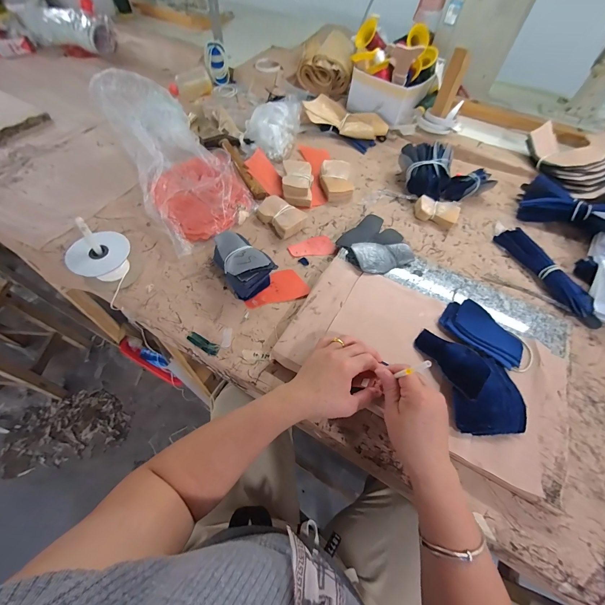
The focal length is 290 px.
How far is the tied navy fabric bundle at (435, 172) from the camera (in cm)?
64.3
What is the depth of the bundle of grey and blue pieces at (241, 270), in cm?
49.8
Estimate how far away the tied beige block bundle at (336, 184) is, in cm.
65.6
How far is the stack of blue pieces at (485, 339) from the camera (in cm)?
45.1
